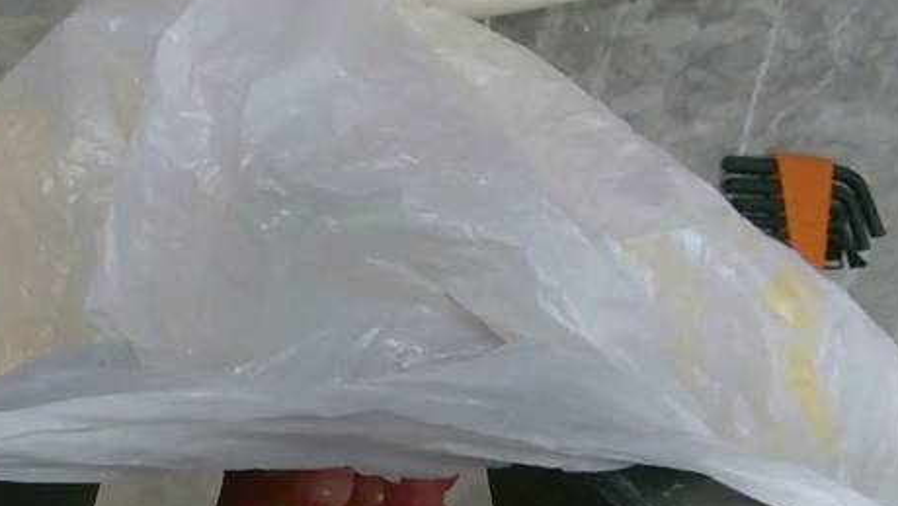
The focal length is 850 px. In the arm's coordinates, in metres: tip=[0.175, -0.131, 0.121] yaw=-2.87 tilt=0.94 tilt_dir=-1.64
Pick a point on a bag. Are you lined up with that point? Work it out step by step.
Bag: pixel (346, 251)
Going straight down, the gripper lands at: (295, 369)
Error right in the image ≈ -0.003 m
Error up in the image ≈ 0.020 m
Image right, in the arm's axes = (cos(yaw), sin(yaw)) = (cos(-2.87), sin(-2.87)) = (-0.963, -0.268)
Image up, in the arm's axes = (-sin(yaw), cos(yaw)) = (0.268, -0.963)
Move = error right × image right + error up × image up = -0.003 × (-0.963, -0.268) + 0.020 × (0.268, -0.963) = (0.008, -0.018) m
Target = tip + move = (0.175, -0.131) + (0.008, -0.018) = (0.183, -0.149) m
Distance to move = √(0.008² + (-0.018)²) = 0.01970 m
Lined up (within 0.02 m)? 0.01970 < 0.02, so yes
